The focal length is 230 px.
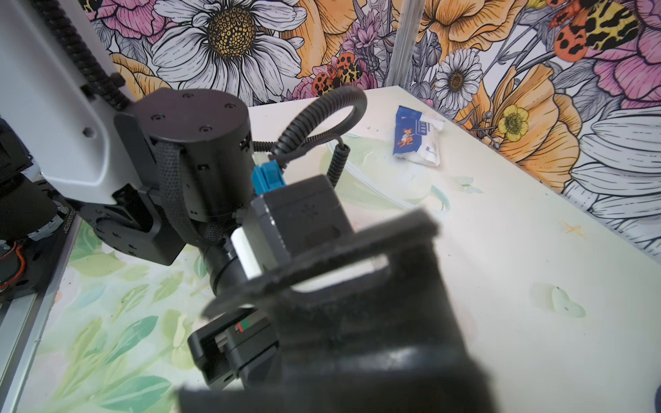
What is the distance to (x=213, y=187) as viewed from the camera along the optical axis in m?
0.137

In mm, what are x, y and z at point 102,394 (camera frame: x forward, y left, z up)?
(196, 190, -142)

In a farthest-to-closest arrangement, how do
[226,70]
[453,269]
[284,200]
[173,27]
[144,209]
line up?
1. [226,70]
2. [173,27]
3. [453,269]
4. [144,209]
5. [284,200]

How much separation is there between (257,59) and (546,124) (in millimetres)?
586

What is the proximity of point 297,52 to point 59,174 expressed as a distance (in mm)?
543

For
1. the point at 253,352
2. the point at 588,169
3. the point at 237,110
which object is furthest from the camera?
the point at 588,169

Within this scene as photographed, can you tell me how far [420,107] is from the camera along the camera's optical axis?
22.17 inches

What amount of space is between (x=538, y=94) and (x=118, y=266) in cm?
68.3

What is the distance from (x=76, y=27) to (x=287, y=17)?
494mm

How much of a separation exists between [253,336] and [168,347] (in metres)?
0.162

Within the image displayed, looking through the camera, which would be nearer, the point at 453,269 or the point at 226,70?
the point at 453,269

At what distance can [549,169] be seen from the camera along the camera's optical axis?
16.53 inches

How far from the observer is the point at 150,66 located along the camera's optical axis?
46.5cm

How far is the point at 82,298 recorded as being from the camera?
24.5cm

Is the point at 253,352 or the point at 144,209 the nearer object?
the point at 253,352

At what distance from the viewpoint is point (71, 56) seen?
0.114 meters

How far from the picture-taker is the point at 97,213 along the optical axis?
160 millimetres

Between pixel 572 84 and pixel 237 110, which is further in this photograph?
pixel 572 84

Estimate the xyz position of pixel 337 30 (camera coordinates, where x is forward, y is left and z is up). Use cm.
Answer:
(55.2, -3.0, 41.4)

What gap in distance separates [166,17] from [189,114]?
47.1 centimetres

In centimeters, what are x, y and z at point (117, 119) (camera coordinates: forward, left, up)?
(12.9, 11.6, 5.1)

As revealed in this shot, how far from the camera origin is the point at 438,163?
406mm

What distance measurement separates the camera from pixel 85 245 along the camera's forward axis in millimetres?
287
